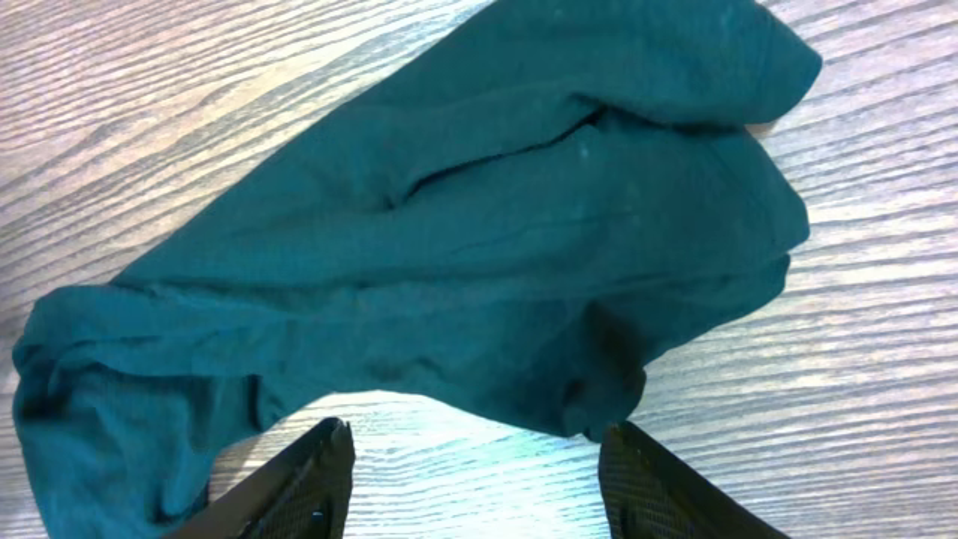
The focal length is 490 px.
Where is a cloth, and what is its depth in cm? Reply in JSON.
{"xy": [530, 214], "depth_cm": 19.5}
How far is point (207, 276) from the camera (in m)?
0.225
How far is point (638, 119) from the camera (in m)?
0.193
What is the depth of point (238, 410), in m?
0.236
